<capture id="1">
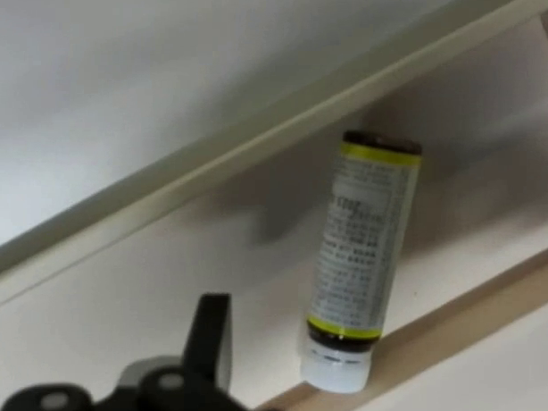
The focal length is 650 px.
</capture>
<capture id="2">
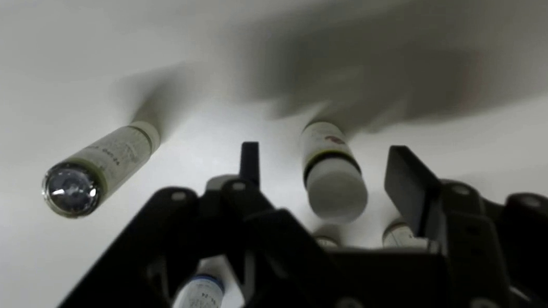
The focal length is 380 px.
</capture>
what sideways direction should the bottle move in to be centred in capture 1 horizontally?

Left

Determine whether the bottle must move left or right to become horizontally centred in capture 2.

Right

